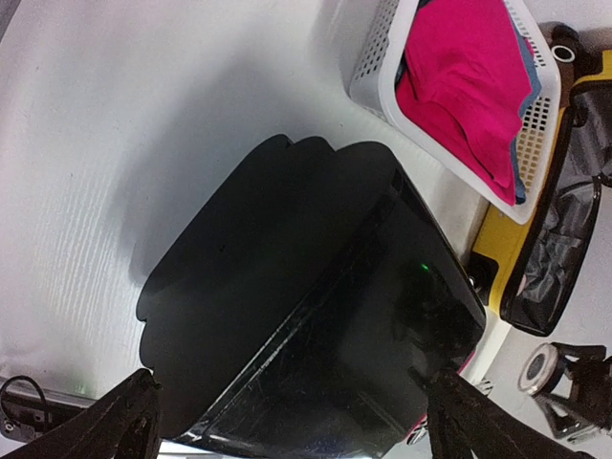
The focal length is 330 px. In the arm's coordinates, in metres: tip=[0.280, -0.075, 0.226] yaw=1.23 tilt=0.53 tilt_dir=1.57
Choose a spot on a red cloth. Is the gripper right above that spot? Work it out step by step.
Red cloth: at (466, 67)
Where the gripper would land: (176, 224)
Error right in the image: about 0.247 m
Error up in the image: about 0.151 m
Image right, in the arm's axes = (cos(yaw), sin(yaw)) = (cos(1.23), sin(1.23)) = (0.334, 0.942)
Image up, in the arm's axes = (-sin(yaw), cos(yaw)) = (-0.942, 0.334)
Move = error right * image right + error up * image up = 0.247 * (0.334, 0.942) + 0.151 * (-0.942, 0.334) = (-0.060, 0.283) m
Goal = tip + move = (0.280, -0.075) + (-0.060, 0.283) = (0.220, 0.208) m
Length of the move = sqrt((-0.060)^2 + 0.283^2) = 0.289 m
Lined up (within 0.02 m)? 0.289 >= 0.02, so no
